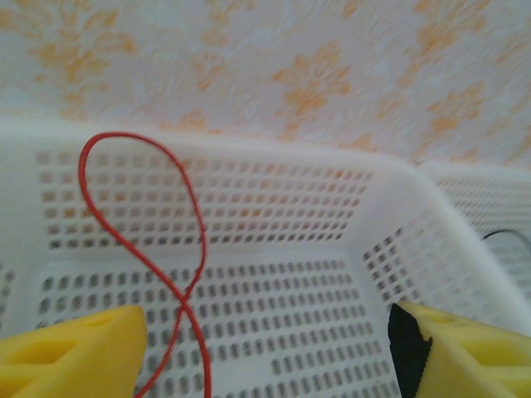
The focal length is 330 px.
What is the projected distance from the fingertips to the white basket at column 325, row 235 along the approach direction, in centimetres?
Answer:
Roughly 20.3 centimetres
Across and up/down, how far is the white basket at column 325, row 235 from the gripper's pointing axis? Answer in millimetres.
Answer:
Right 58 millimetres and down 98 millimetres
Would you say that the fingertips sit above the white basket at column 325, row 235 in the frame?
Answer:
No
